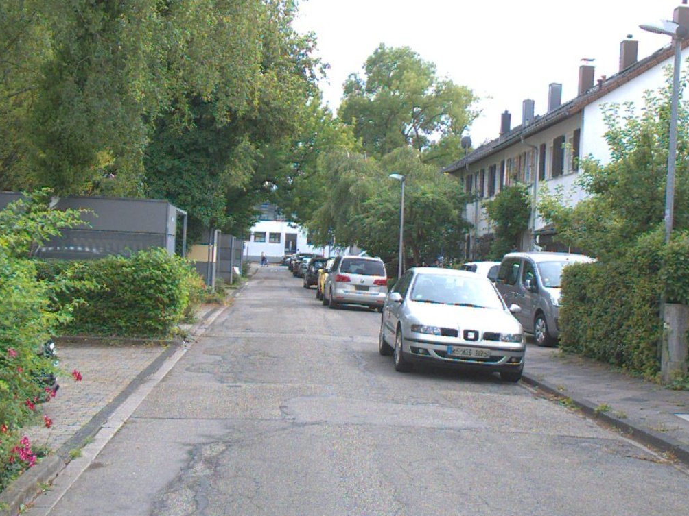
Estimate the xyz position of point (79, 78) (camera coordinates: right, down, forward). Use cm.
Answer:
(-441, -286, 1835)

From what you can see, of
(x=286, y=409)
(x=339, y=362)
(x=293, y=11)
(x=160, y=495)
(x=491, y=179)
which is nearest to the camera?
(x=160, y=495)

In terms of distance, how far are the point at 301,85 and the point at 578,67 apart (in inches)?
695

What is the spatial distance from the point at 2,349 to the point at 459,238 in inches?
1586

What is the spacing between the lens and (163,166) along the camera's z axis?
33303mm

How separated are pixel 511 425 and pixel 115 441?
3904 millimetres

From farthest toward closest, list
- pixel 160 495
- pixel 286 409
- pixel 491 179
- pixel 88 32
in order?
pixel 491 179 > pixel 88 32 > pixel 286 409 > pixel 160 495

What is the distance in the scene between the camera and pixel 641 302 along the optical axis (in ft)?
50.3

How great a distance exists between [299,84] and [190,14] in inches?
663

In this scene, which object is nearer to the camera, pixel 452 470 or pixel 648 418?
pixel 452 470

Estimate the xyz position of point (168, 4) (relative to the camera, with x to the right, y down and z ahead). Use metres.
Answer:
(-3.20, -4.40, 20.04)

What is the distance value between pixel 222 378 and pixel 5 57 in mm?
8928

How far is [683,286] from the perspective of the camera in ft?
47.3

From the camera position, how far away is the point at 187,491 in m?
7.17

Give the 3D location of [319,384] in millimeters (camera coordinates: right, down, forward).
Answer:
(-301, 1425, 13090)

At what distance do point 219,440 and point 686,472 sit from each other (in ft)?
12.4

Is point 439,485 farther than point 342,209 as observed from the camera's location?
No

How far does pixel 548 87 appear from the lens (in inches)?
2086

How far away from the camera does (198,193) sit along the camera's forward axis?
109 feet

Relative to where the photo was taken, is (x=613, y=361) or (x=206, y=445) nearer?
(x=206, y=445)

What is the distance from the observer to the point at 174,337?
18.5 m

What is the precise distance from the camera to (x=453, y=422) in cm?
1065

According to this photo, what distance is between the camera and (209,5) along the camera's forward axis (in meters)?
17.5
